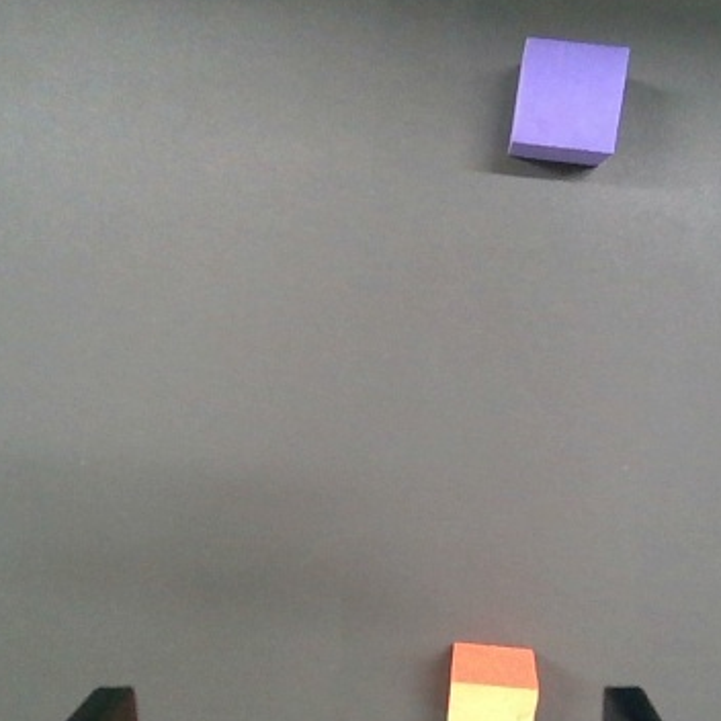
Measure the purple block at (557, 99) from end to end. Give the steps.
Actual size ≈ 6.1 cm
Endpoints: (516, 94), (620, 109)
Size in the image = √((620 − 516)² + (109 − 94)²) = 105 px
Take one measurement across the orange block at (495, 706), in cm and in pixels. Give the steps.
Actual size ≈ 6.0 cm
Endpoints: (448, 702), (536, 710)
Size in the image = √((536 − 448)² + (710 − 702)²) = 88 px
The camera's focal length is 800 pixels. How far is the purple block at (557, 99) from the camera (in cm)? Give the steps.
Depth = focal length × actual size ÷ size in the image = 800 × 6.1 ÷ 105 = 46.5 cm
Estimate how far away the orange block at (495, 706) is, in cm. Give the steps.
Depth = focal length × actual size ÷ size in the image = 800 × 6.0 ÷ 88 = 54.5 cm
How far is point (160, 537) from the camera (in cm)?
60.6
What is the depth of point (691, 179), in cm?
52.2
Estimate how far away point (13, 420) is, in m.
0.598
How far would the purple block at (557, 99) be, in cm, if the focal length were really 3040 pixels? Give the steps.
Depth = focal length × actual size ÷ size in the image = 3040 × 6.1 ÷ 105 = 176.6 cm
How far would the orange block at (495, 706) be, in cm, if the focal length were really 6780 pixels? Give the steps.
Depth = focal length × actual size ÷ size in the image = 6780 × 6.0 ÷ 88 = 462.3 cm
